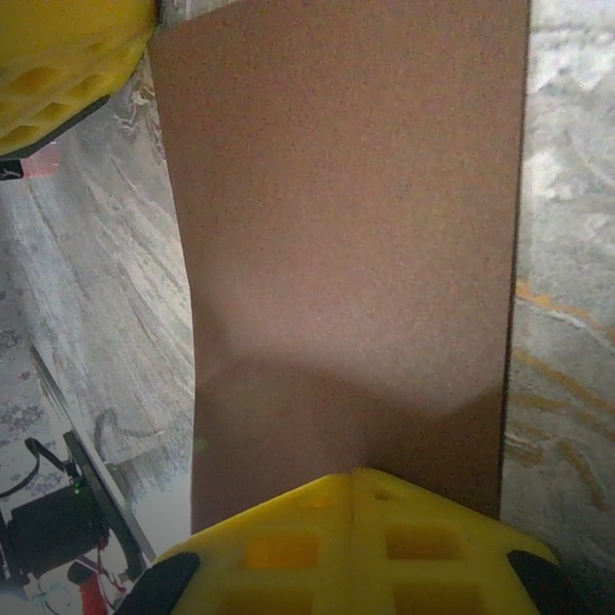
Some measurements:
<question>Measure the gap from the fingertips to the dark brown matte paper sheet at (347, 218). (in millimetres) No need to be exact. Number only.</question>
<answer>52</answer>
